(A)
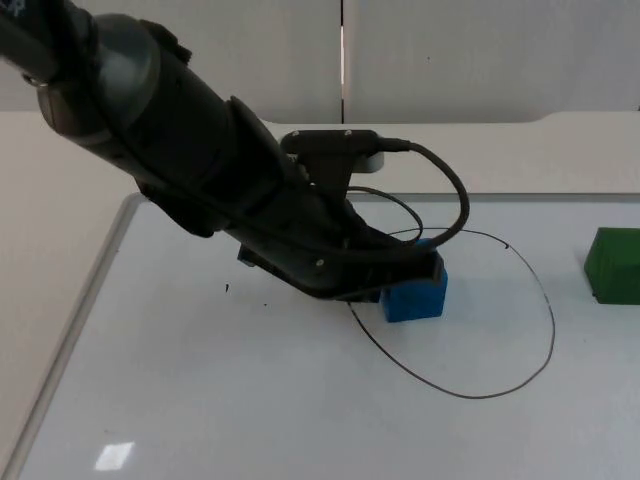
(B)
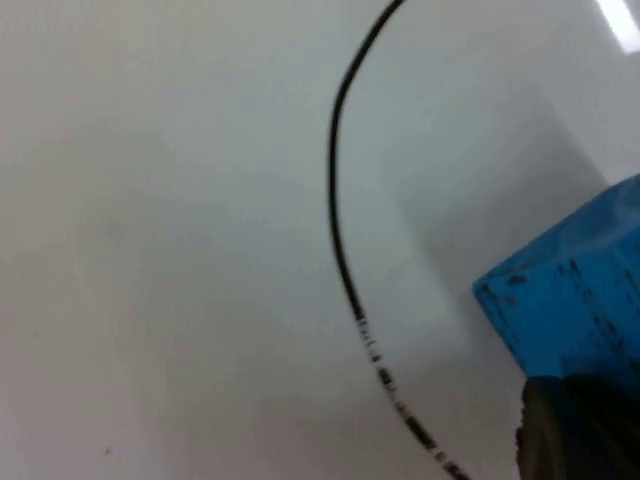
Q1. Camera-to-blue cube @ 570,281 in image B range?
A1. ~11.1 cm.

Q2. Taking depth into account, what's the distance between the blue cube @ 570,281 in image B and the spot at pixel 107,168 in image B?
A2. ~9.8 cm.

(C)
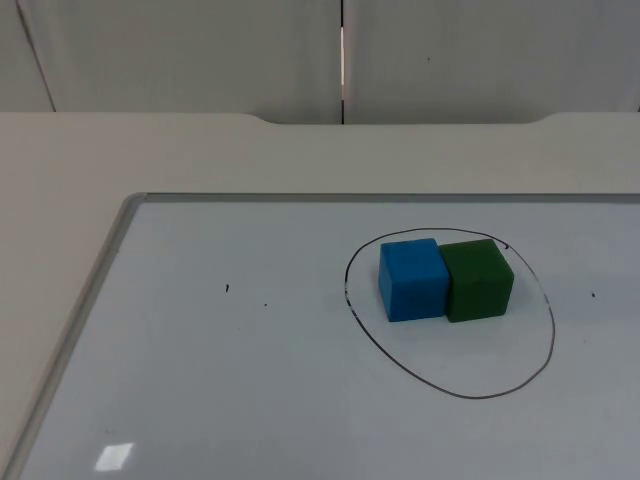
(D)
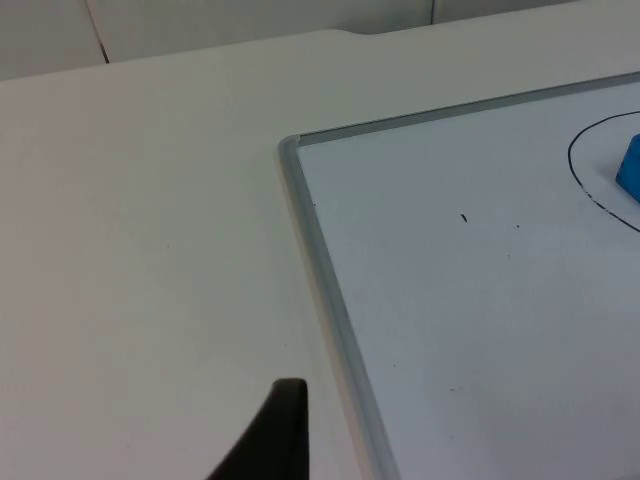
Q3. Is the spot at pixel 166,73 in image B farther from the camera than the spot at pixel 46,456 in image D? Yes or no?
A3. No.

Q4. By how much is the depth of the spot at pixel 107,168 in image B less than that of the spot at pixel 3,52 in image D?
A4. 55.9 cm.

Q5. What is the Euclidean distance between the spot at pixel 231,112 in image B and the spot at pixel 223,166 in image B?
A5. ~1.3 cm.

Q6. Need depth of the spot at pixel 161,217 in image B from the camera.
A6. ~13.7 cm.

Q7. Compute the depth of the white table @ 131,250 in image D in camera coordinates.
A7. ~52.0 cm.

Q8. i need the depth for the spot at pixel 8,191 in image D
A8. ~57.5 cm.

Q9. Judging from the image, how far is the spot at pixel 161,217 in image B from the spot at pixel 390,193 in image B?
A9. ~5.4 cm.

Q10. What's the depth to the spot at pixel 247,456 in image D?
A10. ~8.8 cm.

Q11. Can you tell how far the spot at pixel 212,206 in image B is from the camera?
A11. ~13.9 cm.

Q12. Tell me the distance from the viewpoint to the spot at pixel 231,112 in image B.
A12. ~14.4 cm.

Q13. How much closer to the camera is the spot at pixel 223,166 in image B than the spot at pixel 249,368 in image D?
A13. 29.9 cm.

